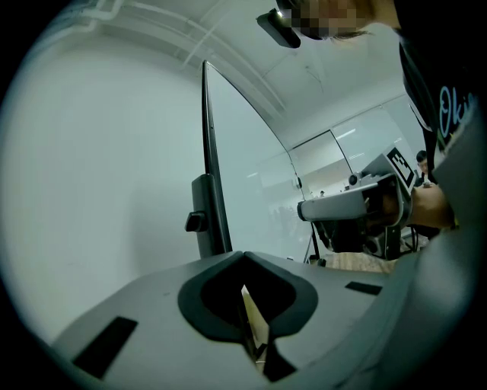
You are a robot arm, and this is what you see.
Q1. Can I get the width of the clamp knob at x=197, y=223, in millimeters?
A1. Close to 22 mm.

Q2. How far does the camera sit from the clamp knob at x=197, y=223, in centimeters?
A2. Estimated at 11.6 cm.

